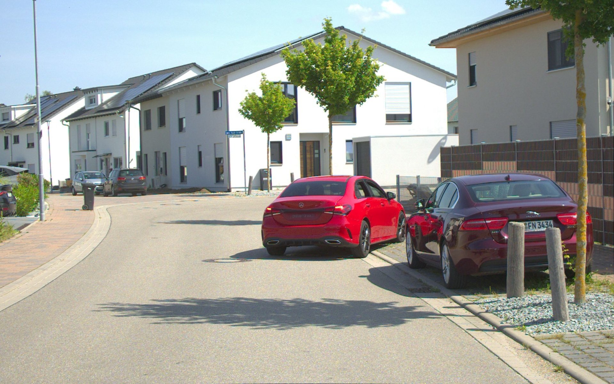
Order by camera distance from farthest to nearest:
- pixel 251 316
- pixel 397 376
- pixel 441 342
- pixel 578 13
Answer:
1. pixel 251 316
2. pixel 578 13
3. pixel 441 342
4. pixel 397 376

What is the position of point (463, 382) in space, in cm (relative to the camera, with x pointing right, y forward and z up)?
(116, 802, -142)

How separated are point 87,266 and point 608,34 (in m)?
9.62

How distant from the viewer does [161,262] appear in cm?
1815

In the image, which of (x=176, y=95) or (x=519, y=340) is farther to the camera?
(x=176, y=95)

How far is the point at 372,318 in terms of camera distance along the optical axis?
37.5 ft

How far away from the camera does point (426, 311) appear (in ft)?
39.9

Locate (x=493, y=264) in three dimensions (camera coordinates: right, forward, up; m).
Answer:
(2.26, 13.10, -0.90)

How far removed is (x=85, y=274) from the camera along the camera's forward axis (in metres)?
16.2

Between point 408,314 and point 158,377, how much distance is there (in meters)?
4.27

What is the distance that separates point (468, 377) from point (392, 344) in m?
1.53

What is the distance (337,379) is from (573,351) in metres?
2.18

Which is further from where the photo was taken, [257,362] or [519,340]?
[519,340]

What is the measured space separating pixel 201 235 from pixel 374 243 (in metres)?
6.60

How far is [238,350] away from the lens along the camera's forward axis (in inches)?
369

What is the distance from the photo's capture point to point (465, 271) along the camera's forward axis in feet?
44.6

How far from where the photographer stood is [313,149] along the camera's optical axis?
59184mm

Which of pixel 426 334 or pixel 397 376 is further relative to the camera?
pixel 426 334

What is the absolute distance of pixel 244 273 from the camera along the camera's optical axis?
16.5 meters

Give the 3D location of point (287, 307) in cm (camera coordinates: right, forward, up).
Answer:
(-20, 1242, -134)

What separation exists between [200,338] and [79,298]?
367 cm

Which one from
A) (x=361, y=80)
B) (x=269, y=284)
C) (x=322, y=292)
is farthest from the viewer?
(x=361, y=80)

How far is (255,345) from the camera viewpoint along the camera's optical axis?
31.7 ft
